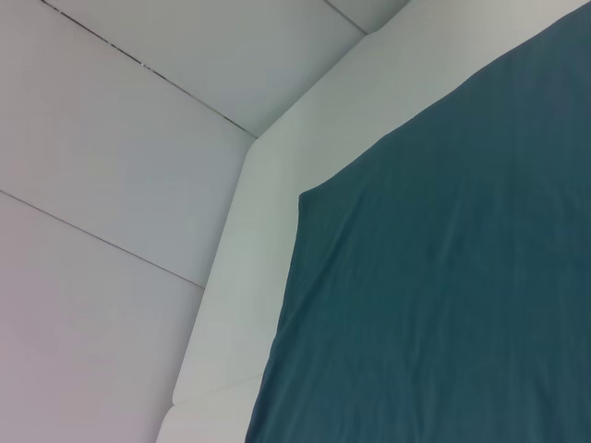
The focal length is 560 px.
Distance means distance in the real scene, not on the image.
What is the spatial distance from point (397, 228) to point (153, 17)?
0.713m

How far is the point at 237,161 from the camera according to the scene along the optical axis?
127.9 centimetres

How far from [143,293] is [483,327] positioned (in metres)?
0.730

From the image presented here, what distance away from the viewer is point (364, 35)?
103.4 cm

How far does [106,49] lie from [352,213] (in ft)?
2.287

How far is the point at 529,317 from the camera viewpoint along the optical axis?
41.5cm

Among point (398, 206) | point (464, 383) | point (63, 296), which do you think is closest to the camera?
point (464, 383)

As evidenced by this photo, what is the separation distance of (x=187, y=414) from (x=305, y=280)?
0.999ft

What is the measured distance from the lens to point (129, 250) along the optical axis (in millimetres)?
1046

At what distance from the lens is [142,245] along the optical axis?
106.5 cm

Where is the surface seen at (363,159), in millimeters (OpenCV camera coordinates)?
(87, -90, 783)

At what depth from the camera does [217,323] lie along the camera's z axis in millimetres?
952

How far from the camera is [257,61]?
1.129 meters

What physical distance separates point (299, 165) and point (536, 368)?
0.656 meters

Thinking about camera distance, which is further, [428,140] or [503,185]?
[428,140]

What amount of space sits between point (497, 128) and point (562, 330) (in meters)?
0.243

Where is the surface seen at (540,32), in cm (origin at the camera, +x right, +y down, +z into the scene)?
(24.7, -19.7, 58.2)

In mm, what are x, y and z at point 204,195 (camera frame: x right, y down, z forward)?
(-207, -60, 1192)

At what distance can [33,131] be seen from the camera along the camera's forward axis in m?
1.004

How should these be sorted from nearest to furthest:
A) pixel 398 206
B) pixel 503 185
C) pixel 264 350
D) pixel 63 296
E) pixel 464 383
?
pixel 464 383 < pixel 503 185 < pixel 398 206 < pixel 264 350 < pixel 63 296

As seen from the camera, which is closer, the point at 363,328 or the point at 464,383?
the point at 464,383

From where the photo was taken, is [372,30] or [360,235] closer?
[360,235]

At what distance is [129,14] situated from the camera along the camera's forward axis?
1072 mm
